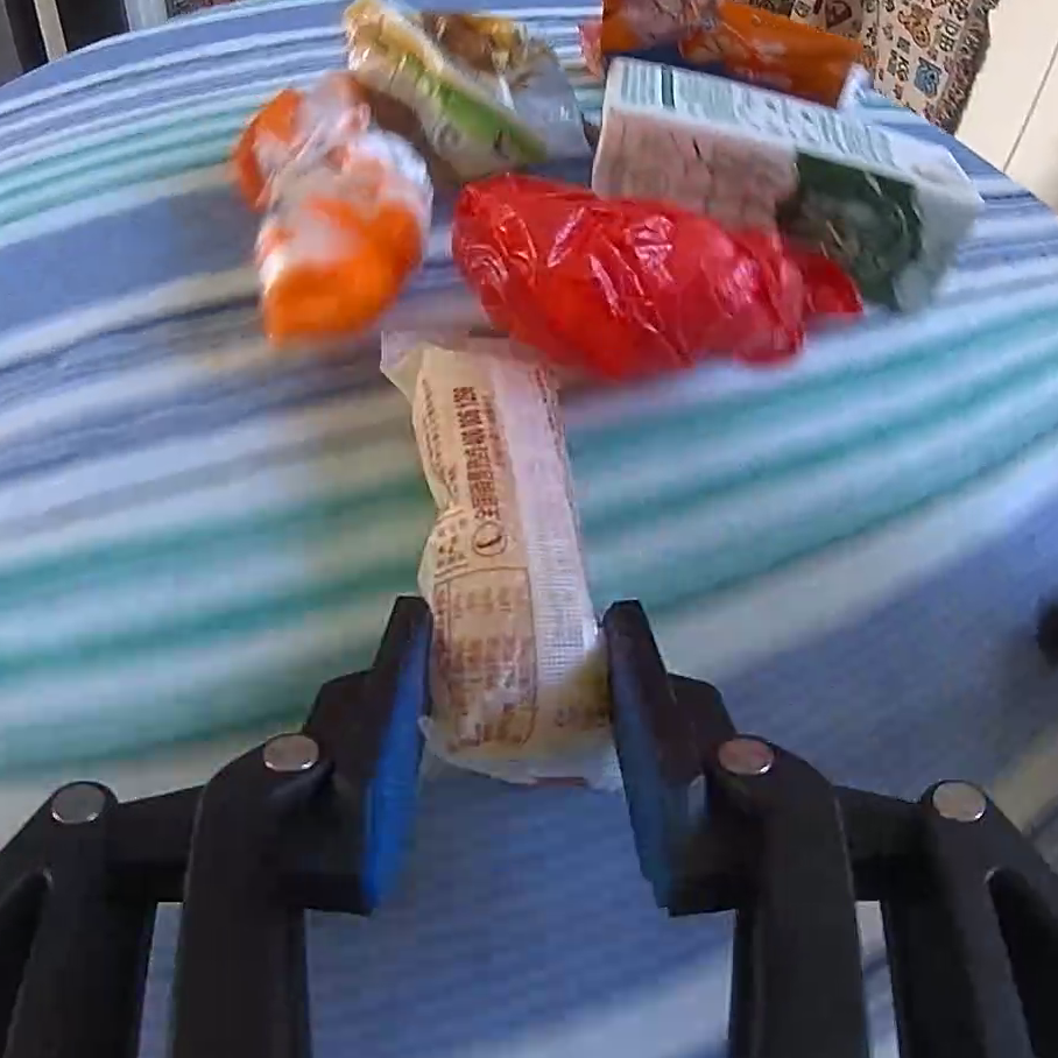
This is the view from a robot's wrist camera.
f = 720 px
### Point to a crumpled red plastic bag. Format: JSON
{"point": [622, 288]}

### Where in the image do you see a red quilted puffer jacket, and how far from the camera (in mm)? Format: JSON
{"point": null, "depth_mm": null}

